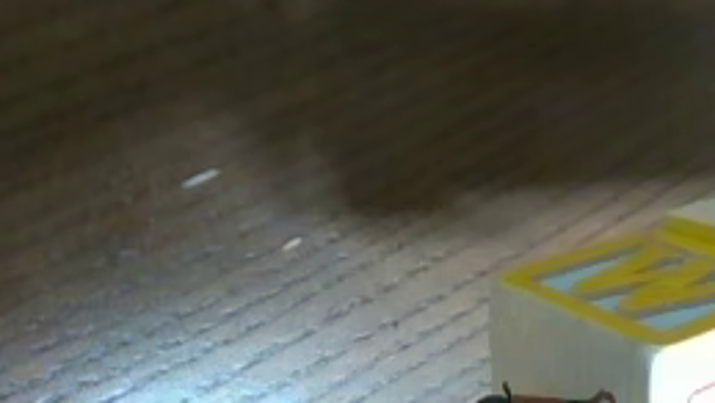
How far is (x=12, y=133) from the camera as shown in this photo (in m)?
0.137

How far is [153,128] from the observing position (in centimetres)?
14.2

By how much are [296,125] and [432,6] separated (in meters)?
0.031

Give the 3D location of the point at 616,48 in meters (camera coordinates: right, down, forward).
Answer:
(0.050, -0.029, 0.166)

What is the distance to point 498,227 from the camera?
16.1 cm

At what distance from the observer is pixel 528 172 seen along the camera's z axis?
162mm

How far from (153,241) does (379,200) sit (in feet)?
0.118

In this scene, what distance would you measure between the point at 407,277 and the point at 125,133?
51 millimetres

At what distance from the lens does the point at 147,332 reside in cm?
14.5

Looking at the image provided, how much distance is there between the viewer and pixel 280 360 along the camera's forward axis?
15.2 centimetres

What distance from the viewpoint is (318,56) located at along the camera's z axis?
5.86 inches

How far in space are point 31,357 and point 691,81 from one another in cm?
12.5

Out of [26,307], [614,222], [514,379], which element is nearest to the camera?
[514,379]

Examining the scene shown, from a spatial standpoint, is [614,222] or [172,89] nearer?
[172,89]

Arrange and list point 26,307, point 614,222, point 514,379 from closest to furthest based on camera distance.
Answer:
point 514,379, point 26,307, point 614,222

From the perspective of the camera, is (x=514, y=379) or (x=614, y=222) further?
(x=614, y=222)

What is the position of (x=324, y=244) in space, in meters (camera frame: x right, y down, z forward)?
(-0.005, 0.007, 0.152)

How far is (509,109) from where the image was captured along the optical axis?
16.0cm

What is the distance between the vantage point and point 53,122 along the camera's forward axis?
0.139 meters

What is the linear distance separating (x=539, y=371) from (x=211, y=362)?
63 millimetres

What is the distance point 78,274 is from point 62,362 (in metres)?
0.013

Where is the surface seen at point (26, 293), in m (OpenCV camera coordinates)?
(-0.046, 0.013, 0.140)
